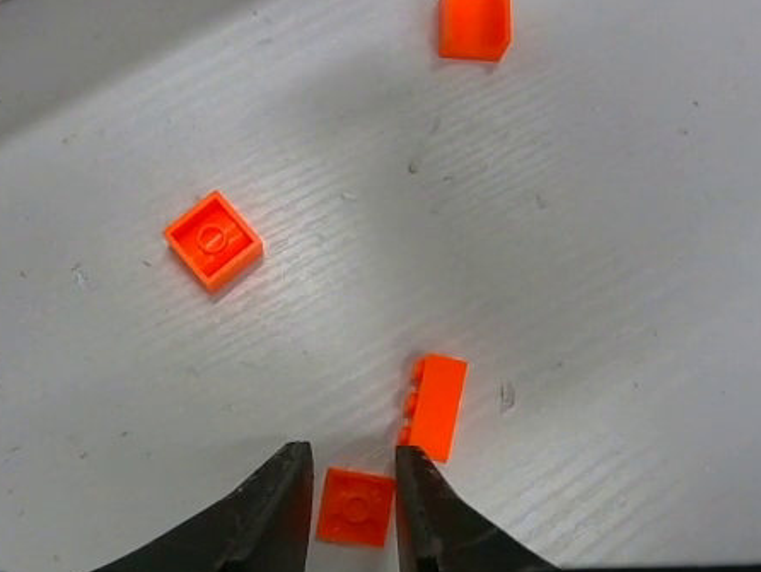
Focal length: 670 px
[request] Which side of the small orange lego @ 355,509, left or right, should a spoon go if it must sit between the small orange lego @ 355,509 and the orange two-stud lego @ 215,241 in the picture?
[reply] left
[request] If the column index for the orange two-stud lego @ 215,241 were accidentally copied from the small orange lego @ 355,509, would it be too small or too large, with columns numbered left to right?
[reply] too large
